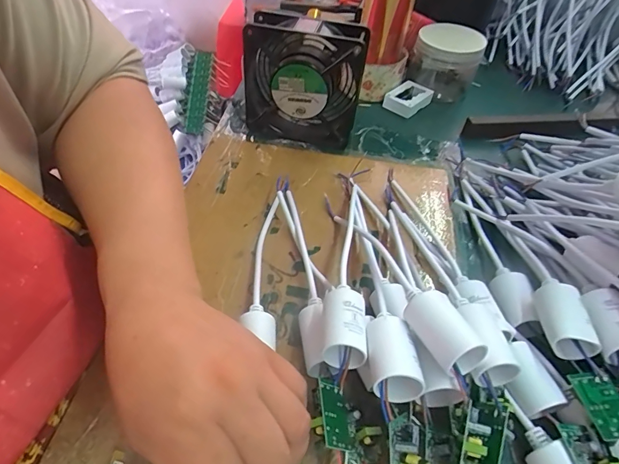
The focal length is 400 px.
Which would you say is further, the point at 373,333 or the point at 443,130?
the point at 443,130

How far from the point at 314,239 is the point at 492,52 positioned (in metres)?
0.453

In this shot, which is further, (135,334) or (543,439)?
(543,439)

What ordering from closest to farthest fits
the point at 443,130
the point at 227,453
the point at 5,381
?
the point at 227,453
the point at 5,381
the point at 443,130

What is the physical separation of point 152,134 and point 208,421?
0.722 ft

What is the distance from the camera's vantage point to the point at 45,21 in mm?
243

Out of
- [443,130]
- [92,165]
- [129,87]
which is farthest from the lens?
[443,130]

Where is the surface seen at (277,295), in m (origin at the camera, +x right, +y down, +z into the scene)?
(-0.027, 0.051, 0.321)

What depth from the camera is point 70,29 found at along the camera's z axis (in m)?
0.261

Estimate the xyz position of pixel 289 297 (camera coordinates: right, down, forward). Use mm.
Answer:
(-17, 53, 321)

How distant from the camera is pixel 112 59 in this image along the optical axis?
30.0cm

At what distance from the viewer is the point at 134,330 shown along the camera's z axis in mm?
212

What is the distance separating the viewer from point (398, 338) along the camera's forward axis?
0.240 metres

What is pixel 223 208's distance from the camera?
381 millimetres

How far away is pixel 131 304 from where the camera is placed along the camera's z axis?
22.3 cm

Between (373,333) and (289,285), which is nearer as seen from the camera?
(373,333)

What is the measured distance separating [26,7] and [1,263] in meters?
0.154

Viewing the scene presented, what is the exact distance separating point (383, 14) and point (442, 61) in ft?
0.298

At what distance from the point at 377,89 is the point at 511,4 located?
283mm

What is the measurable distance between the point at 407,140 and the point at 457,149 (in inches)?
2.20

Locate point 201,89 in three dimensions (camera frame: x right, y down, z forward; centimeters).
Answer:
(-21.8, -28.6, 79.2)

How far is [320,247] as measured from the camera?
35.9 centimetres

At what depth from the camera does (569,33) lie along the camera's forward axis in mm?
540
